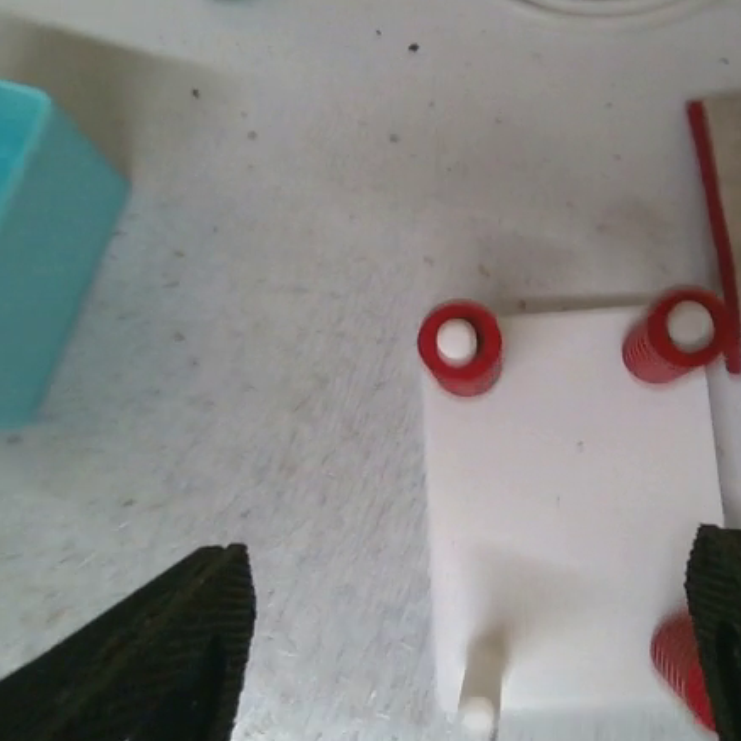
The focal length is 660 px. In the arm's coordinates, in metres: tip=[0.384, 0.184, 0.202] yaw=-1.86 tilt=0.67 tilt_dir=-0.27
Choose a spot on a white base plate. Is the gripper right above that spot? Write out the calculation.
White base plate: pixel (572, 479)
Spot straight below the gripper: (473, 511)
Error right in the picture ≈ 0.041 m
Error up in the picture ≈ 0.013 m
Picture right, in the arm's axes = (cos(yaw), sin(yaw)) = (cos(-1.86), sin(-1.86)) = (-0.285, -0.958)
Picture up, in the arm's axes = (-sin(yaw), cos(yaw)) = (0.958, -0.285)
Move = error right × picture right + error up × picture up = 0.041 × (-0.285, -0.958) + 0.013 × (0.958, -0.285) = (0.001, -0.043) m
Goal = tip + move = (0.384, 0.184) + (0.001, -0.043) = (0.385, 0.141) m
Length of the move = √(0.001² + (-0.043)²) = 0.043 m
Lined up (within 0.02 m)? 0.043 ≥ 0.02, so no
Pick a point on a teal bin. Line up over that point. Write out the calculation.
Teal bin: pixel (19, 199)
Spot straight below the gripper: (473, 511)
Error right in the picture ≈ -0.174 m
Error up in the picture ≈ 0.118 m
Picture right, in the arm's axes = (cos(yaw), sin(yaw)) = (cos(-1.86), sin(-1.86)) = (-0.285, -0.958)
Picture up, in the arm's axes = (-sin(yaw), cos(yaw)) = (0.958, -0.285)
Move = error right × picture right + error up × picture up = -0.174 × (-0.285, -0.958) + 0.118 × (0.958, -0.285) = (0.163, 0.133) m
Goal = tip + move = (0.384, 0.184) + (0.163, 0.133) = (0.547, 0.317) m
Length of the move = √(0.163² + 0.133²) = 0.210 m
Already lined up (within 0.02 m)? 0.210 ≥ 0.02, so no
